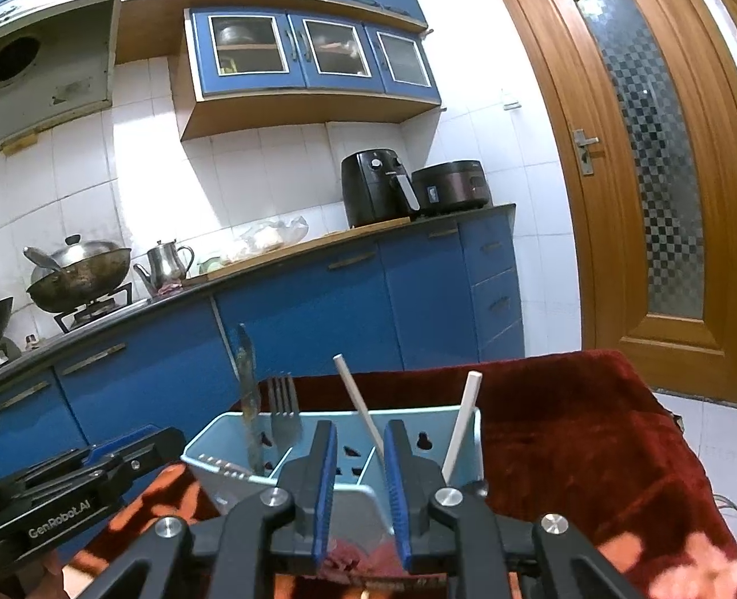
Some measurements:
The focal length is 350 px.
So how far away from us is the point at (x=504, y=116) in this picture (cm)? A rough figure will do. 126 cm
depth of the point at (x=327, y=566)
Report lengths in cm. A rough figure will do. 17 cm
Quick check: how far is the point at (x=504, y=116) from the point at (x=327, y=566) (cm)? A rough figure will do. 157 cm
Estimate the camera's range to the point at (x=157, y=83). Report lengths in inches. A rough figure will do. 38 in
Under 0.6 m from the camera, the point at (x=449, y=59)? no
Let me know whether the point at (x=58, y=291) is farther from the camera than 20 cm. yes
